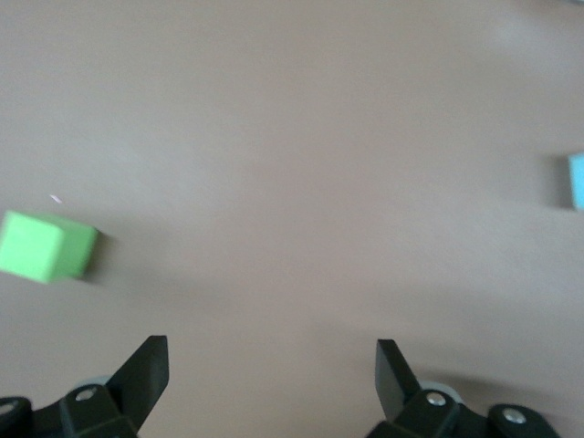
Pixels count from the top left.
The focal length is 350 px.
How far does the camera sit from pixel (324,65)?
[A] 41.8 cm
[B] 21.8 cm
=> A
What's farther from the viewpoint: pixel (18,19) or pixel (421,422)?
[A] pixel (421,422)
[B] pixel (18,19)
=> B
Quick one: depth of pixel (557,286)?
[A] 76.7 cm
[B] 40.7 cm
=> B
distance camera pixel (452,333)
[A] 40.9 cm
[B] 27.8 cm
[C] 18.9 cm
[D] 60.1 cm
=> A
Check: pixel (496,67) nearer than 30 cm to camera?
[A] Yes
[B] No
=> B
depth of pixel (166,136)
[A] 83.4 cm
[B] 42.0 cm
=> B
